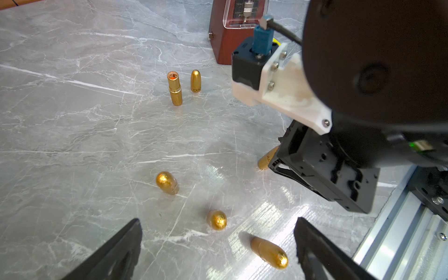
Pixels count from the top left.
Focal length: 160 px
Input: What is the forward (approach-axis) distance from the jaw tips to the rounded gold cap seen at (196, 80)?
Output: Approximately 221mm.
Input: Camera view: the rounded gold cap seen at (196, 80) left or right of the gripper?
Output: For the rounded gold cap seen at (196, 80), it's left.
